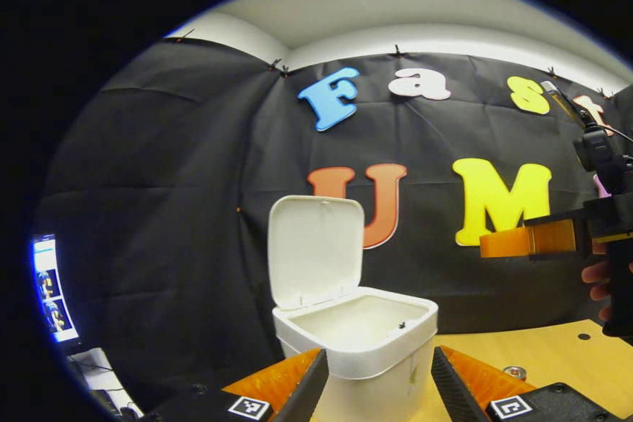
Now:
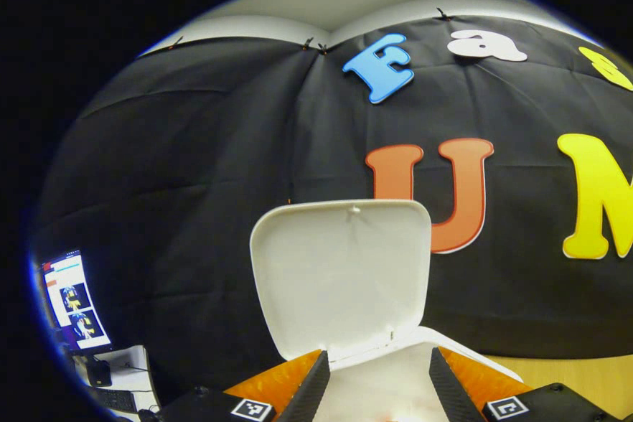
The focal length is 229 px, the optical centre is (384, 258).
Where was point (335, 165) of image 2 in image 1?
[281, 180]
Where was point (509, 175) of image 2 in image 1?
[416, 190]
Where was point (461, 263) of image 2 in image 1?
[381, 254]
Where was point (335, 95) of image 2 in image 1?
[287, 119]
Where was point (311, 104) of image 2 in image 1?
[265, 125]
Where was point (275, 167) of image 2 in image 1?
[229, 178]
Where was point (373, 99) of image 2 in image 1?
[319, 127]
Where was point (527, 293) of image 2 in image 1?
[434, 275]
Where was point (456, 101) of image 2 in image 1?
[382, 134]
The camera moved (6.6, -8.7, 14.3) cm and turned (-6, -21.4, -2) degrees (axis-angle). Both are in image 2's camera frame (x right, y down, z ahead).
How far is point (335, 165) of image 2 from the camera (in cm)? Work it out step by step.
In image 1: (281, 180)
Lens distortion: too large to triangulate
Depth ≈ 60.9 cm
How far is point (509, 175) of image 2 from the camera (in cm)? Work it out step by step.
In image 1: (416, 190)
Lens distortion: too large to triangulate
Depth ≈ 40.2 cm
